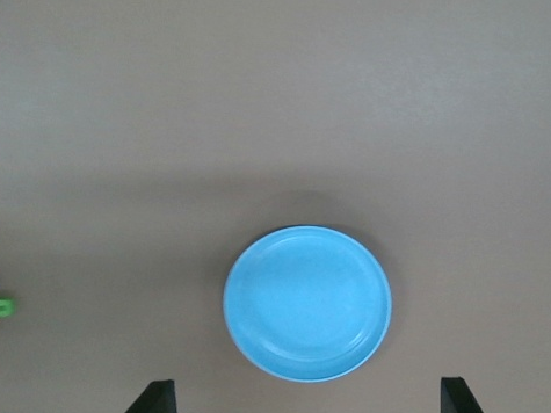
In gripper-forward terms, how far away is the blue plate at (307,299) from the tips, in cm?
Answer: 38.3 cm.
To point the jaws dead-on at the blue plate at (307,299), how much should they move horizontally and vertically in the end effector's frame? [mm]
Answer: Left by 22 mm, then down by 79 mm.
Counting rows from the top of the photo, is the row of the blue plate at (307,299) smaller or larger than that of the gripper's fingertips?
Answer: Smaller.
